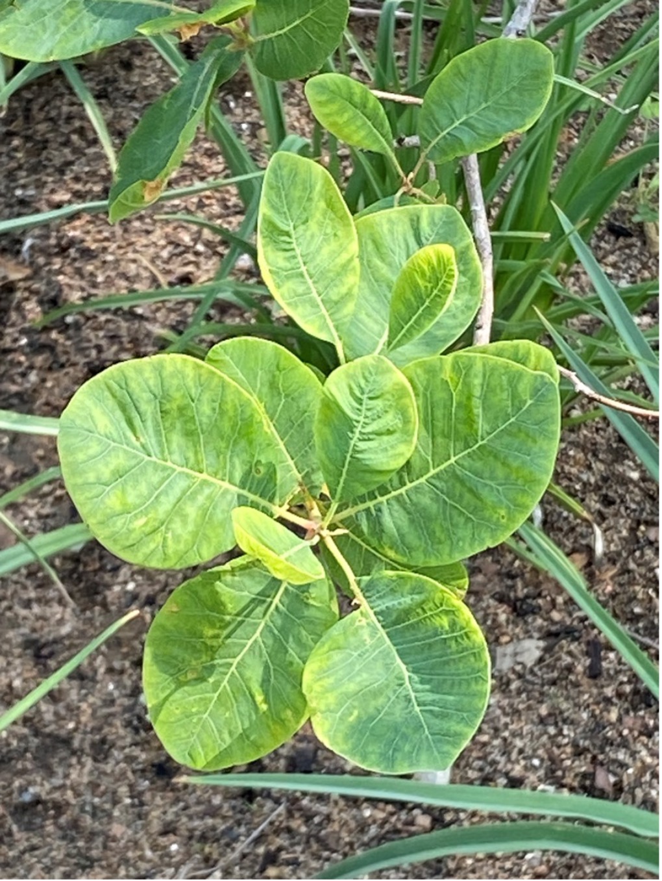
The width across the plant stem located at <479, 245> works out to 5 mm.
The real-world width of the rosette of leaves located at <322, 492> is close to 164 mm.
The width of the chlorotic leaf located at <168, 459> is 61 mm.
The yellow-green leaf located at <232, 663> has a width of 54 mm.
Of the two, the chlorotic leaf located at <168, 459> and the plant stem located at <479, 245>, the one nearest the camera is the chlorotic leaf.
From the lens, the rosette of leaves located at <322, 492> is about 434 mm away.
